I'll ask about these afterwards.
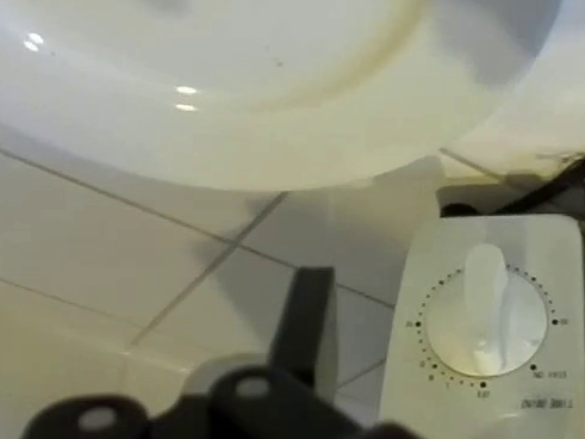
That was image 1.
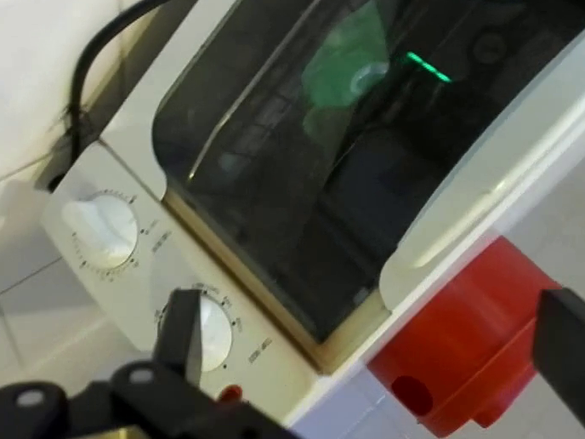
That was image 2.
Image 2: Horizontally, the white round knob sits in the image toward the left.
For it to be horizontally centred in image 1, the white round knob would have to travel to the left.
